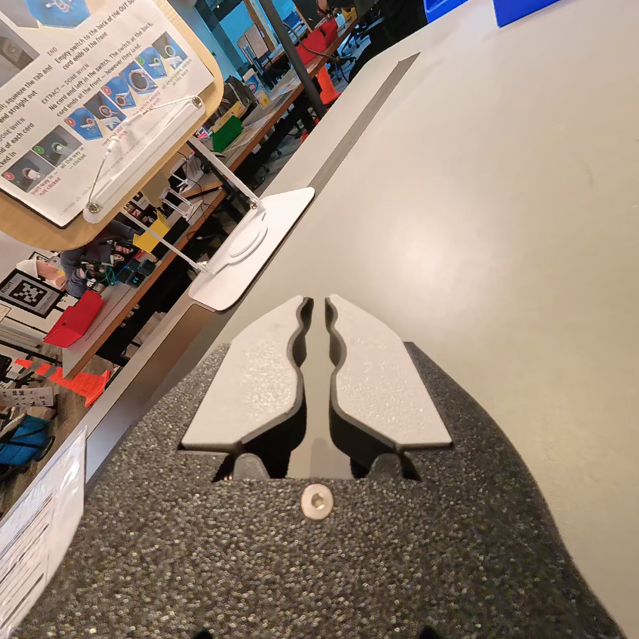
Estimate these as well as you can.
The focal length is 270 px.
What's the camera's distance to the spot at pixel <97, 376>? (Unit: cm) ~275.3 centimeters.
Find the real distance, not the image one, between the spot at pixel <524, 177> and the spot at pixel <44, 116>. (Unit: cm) ~47.8 centimeters.
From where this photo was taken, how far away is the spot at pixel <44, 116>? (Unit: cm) ~29.3 centimeters.
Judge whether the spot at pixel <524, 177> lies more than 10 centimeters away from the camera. Yes.
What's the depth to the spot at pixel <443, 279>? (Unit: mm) ~192 millimeters.
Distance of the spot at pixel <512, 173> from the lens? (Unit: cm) ~20.9 centimeters.
